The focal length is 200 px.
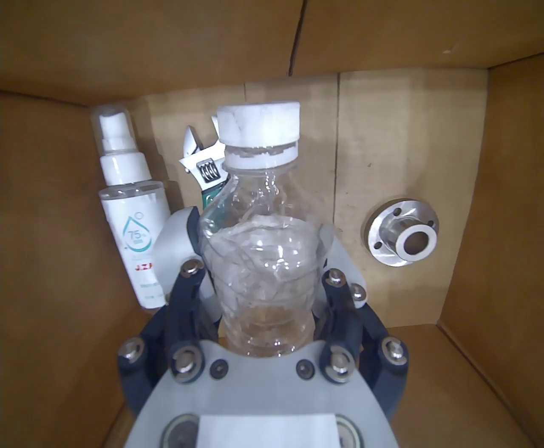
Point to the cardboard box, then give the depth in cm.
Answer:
(63, 212), 11.6 cm

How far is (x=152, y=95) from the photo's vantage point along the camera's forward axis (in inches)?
5.40

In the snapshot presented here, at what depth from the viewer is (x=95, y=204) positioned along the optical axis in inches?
5.38

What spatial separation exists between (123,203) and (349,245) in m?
0.170

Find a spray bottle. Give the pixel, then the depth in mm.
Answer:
[134,221], 126 mm

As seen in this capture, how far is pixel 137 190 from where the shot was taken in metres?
0.125

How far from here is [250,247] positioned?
8.3 cm

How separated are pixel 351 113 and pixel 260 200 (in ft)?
0.343

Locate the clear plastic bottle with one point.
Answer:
[259, 204]

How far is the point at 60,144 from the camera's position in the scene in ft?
0.374

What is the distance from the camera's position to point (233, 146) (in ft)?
0.259

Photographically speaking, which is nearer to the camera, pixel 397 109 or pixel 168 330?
pixel 168 330

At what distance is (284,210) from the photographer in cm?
8.8

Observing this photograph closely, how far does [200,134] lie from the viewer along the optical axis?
14.8 cm

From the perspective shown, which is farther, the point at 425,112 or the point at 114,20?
the point at 425,112

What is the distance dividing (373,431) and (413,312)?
7.70 inches

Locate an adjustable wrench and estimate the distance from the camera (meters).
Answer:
(204, 163), 0.145 meters

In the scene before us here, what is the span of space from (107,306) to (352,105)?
0.225 metres

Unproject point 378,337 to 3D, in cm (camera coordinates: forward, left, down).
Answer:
(7.5, -4.3, 4.2)

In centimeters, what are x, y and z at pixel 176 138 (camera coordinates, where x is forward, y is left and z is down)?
(14.9, 6.6, -6.5)

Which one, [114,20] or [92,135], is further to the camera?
[92,135]

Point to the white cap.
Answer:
(257, 120)
